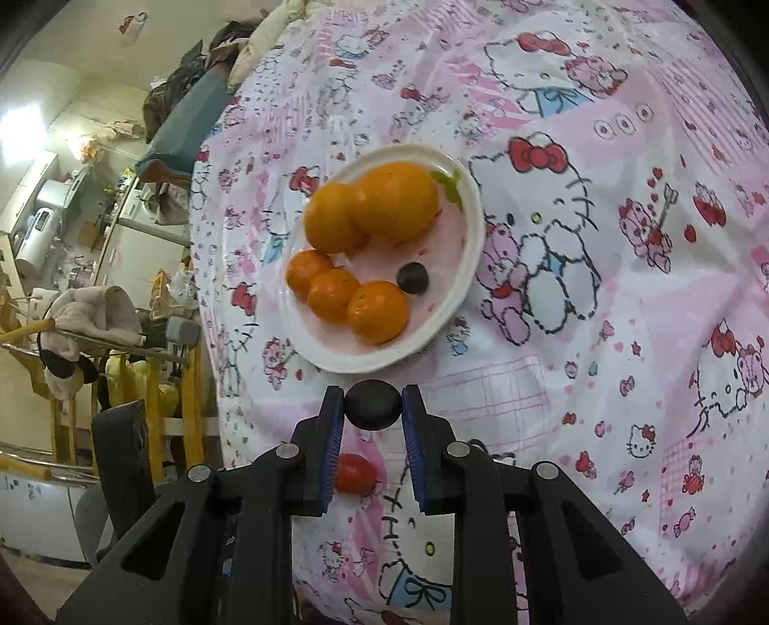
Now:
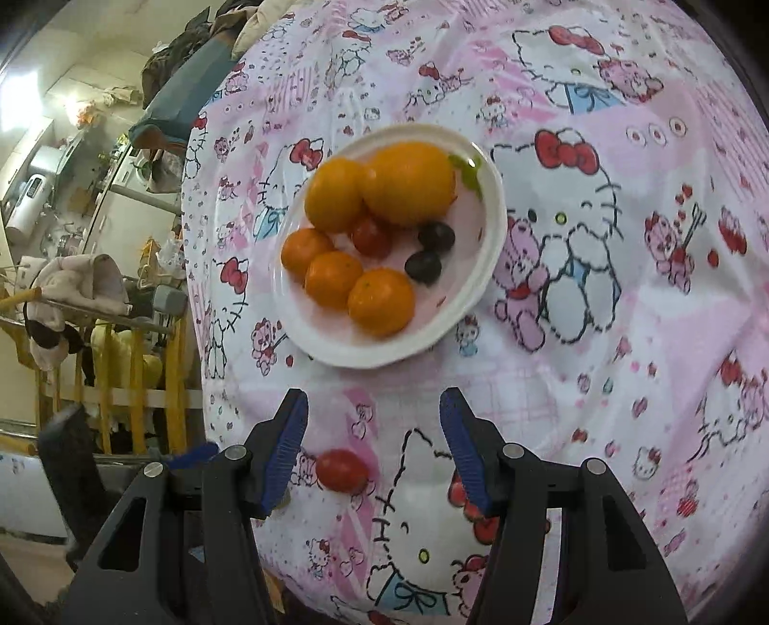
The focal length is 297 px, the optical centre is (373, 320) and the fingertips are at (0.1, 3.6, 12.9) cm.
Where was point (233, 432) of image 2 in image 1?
[249, 445]
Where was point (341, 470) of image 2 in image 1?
[350, 473]
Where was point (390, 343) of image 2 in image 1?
[388, 348]
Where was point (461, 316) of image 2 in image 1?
[448, 318]
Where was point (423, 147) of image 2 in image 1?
[407, 167]
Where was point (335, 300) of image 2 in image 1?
[336, 313]
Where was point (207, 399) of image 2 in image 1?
[223, 417]
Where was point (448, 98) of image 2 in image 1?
[429, 117]
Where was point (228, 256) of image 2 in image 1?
[237, 282]
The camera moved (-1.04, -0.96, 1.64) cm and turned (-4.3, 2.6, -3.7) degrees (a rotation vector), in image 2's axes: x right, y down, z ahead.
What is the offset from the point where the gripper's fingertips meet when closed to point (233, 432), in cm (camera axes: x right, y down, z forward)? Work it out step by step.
Same point in image 1: (249, 445)
Lens distortion: too large to triangulate
Depth by eye ≈ 25.8 cm
Right of the camera ≈ -13.9 cm
Down from the camera ≈ 11.2 cm
Offset = (right, down, depth) - fingertips = (-13.9, 11.2, 25.8) - (0.1, 3.6, 12.9) = (-14.0, 7.6, 12.9) cm
Would closing now pinch that exact spot? no
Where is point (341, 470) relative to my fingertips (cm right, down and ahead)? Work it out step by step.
Same point in image 1: (350, 473)
Lens distortion: noticeable, but triangulation still works here
Corrected for the turn = (350, 473) rotated by (4.3, -2.6, 3.7) degrees = (329, 444)
Shift in y = 444 - 470 = -26 px
Pixels from centre = 444 - 320 = 124 px
Depth = (focal length × move down - pixels from centre × move ahead) / shift = (297 × (-0.96) - 124 × 1.64) / (-26) = (-285.12 - 203.36) / (-26) = -488.48 / (-26) = 18.8 cm
Right of the camera ≈ -2.2 cm
Down from the camera ≈ 10.4 cm
Offset = (right, down, depth) - fingertips = (-2.2, 10.4, 18.8) - (0.1, 3.6, 12.9) = (-2.3, 6.8, 5.9) cm
Would closing now pinch that exact spot? no
